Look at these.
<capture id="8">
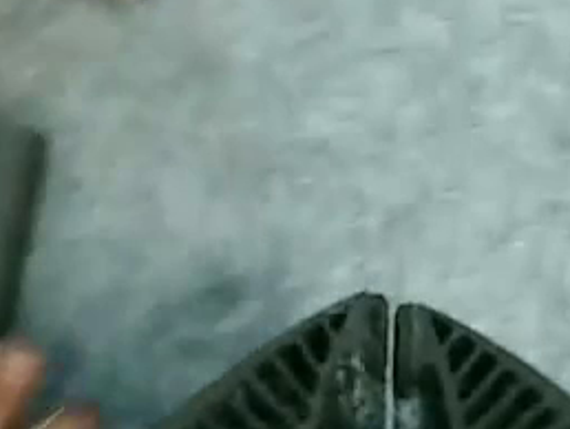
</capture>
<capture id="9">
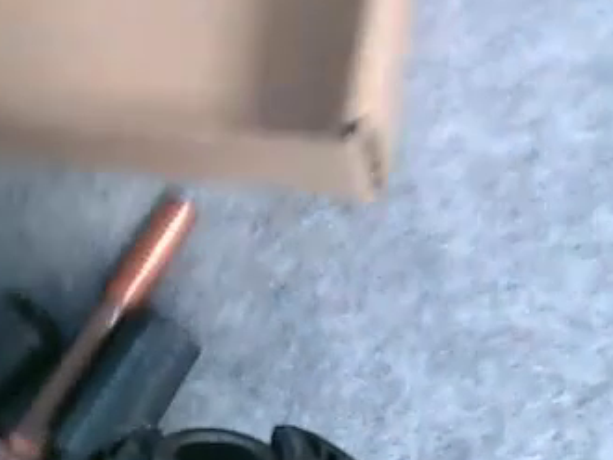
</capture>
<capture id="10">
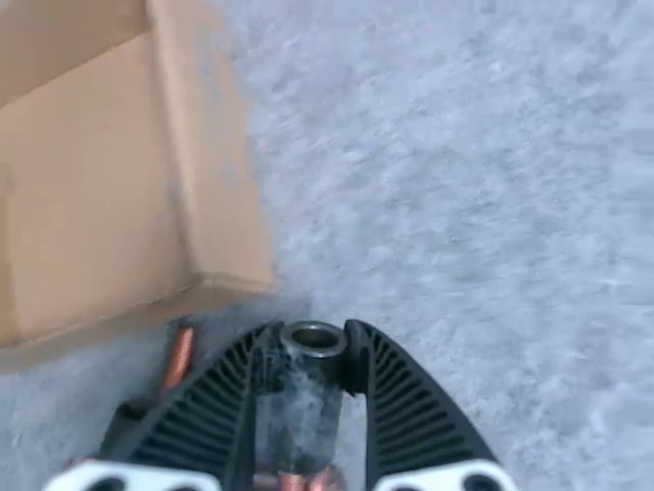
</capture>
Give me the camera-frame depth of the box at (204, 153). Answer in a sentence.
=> The depth is 6.7 inches.
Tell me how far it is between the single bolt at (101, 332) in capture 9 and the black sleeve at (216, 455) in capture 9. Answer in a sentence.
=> That's roughly 2.7 inches.
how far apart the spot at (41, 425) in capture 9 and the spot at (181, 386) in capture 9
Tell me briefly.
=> Best guess: 1.2 inches.
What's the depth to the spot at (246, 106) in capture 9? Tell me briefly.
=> Looks like 7.6 inches.
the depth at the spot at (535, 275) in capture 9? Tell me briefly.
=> Approximately 7.1 inches.
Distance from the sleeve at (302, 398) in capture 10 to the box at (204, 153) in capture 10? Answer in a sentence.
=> It's about 3.9 inches.
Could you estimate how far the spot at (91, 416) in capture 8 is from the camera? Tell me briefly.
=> Close to 6.2 inches.
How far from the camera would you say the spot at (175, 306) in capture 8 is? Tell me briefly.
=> Depth: 6.6 inches.
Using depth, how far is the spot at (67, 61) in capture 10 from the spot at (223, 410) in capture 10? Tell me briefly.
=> About 9.3 inches, straight-line.
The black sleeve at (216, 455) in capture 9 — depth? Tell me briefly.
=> Looks like 4.8 inches.
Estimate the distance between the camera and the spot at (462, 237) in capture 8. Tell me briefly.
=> Roughly 6.5 inches.
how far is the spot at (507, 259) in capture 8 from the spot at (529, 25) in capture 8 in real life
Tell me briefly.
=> Best guess: 1.7 inches.
